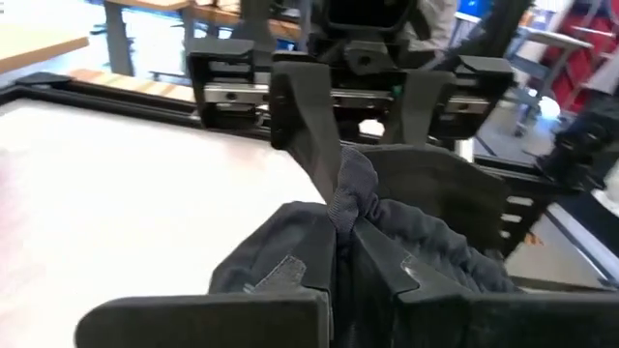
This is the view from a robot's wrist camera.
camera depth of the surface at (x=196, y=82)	17.2 cm
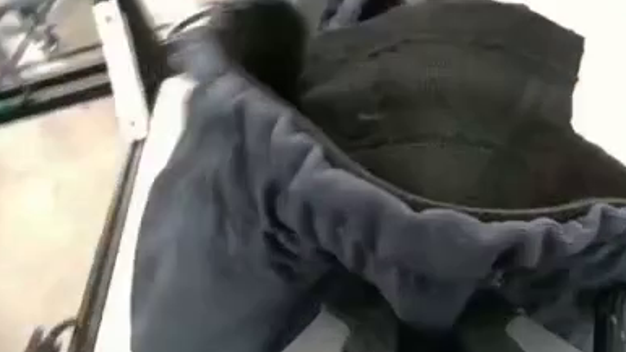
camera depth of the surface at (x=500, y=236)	7.3 cm
